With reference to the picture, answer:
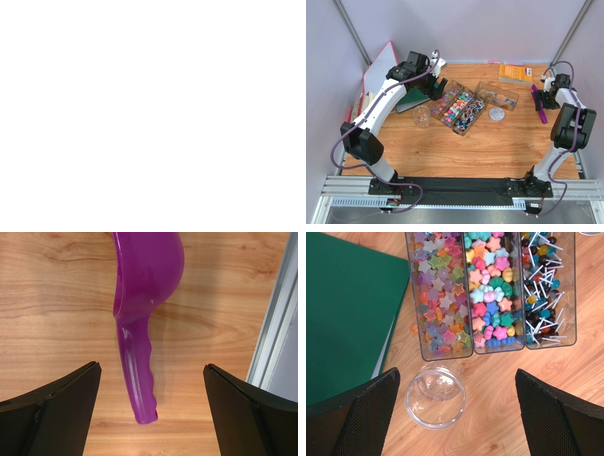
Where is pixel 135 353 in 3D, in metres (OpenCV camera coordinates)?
(-0.011, 0.008, 0.168)

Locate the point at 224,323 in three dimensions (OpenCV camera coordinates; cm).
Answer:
(6.8, -1.9, 17.8)

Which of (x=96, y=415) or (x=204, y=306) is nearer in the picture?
(x=204, y=306)

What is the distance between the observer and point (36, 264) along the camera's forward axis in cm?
14.8

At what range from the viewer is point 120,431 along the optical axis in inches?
8.68

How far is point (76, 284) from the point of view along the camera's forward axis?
6.12 inches

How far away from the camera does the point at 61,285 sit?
0.508 ft

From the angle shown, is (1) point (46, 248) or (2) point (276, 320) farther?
(2) point (276, 320)

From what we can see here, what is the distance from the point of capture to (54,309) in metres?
0.162

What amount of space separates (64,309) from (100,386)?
79 millimetres

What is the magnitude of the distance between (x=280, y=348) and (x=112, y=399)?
7.84 inches

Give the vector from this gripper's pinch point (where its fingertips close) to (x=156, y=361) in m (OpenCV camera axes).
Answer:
(0.005, 0.000, 0.039)

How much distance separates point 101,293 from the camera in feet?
0.523

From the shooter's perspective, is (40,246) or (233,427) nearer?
(233,427)

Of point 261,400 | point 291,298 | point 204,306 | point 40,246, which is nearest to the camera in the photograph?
point 261,400

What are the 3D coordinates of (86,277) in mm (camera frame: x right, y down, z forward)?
(-48, -51, 154)

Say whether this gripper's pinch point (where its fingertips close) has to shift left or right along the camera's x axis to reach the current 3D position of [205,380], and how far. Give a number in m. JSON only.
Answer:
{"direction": "right", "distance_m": 0.038}

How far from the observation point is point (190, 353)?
0.188 m

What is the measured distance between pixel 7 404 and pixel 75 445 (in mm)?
46

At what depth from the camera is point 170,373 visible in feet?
0.641

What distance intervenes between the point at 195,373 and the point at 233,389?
105 millimetres

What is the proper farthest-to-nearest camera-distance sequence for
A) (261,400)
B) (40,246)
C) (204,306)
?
(204,306) → (40,246) → (261,400)

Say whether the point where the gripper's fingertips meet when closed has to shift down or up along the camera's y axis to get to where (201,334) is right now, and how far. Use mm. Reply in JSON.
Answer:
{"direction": "up", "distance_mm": 26}

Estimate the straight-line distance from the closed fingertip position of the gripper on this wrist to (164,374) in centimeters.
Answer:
4.9

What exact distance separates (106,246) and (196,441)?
8.95 inches

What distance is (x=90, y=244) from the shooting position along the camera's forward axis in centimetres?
14.5

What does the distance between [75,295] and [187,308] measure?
92 mm
